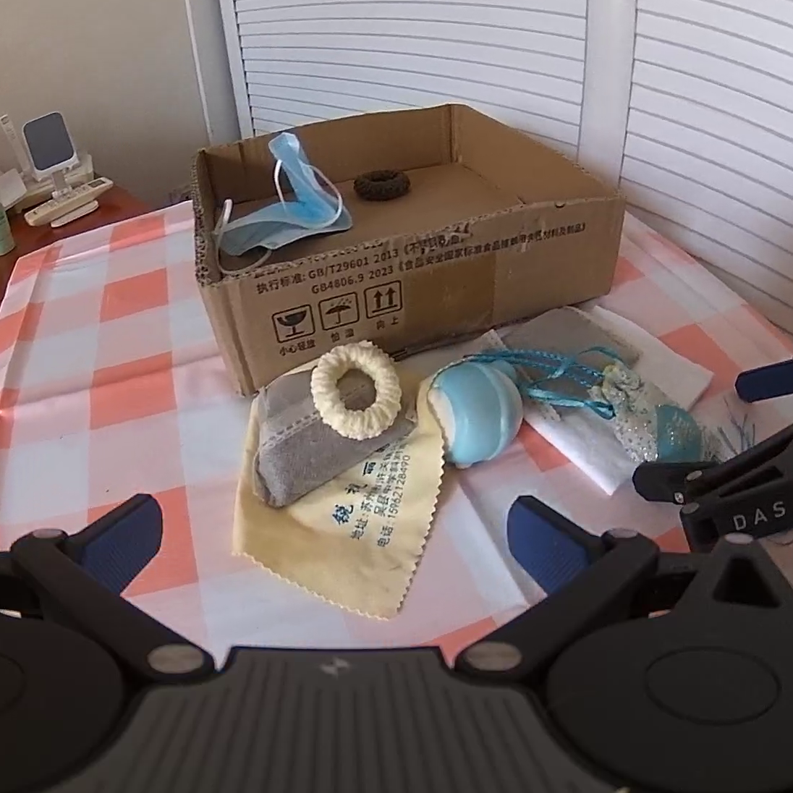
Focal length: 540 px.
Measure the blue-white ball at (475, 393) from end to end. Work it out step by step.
True size ≈ 4.8 cm
Edge pixels: (465, 359), (494, 458)
Size in pixels = √((494 - 465)² + (458 - 359)²) = 103 px
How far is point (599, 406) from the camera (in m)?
0.240
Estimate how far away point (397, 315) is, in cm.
29.2
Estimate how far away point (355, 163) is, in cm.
48.1
